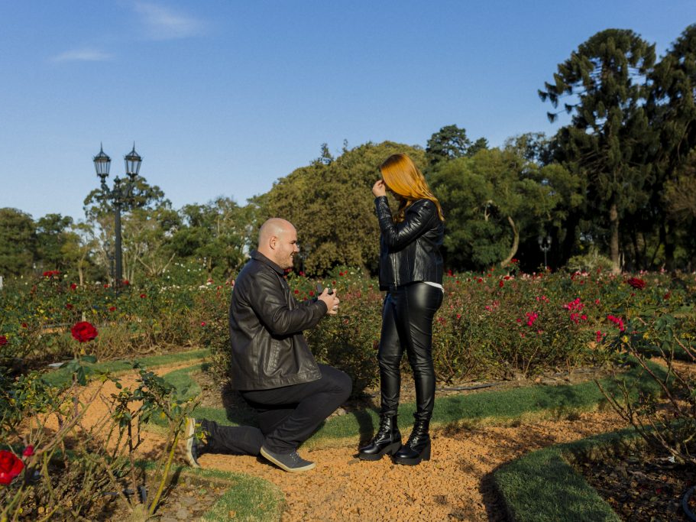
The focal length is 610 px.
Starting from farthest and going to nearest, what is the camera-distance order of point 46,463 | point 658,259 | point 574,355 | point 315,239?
1. point 658,259
2. point 315,239
3. point 574,355
4. point 46,463

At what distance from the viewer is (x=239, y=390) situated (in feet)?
13.2

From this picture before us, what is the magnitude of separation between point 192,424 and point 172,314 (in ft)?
20.5

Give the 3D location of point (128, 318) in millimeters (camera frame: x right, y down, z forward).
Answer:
(-3467, 907, 9699)

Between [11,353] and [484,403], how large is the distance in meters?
5.05

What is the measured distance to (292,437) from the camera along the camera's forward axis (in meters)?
4.06

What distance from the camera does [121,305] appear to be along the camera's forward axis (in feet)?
33.2

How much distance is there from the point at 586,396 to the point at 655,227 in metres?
37.2

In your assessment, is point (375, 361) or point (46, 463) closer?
point (46, 463)

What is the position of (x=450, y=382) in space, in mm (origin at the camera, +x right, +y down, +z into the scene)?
(1030, 1221, 6097)

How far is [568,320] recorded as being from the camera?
6673mm

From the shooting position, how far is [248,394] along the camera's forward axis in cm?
399

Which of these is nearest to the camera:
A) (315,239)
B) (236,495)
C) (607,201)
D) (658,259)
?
(236,495)

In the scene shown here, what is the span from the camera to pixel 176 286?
40.0 ft

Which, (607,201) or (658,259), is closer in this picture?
(607,201)

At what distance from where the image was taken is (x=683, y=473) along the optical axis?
3399mm

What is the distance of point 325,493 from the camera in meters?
3.70

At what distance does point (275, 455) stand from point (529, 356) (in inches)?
135

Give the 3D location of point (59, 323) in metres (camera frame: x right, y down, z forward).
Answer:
(-4.62, 1.01, 9.86)

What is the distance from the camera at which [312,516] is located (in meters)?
3.40

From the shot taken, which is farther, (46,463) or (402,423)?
(402,423)

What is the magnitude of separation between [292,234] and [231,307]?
2.05ft

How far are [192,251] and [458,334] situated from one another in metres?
39.3
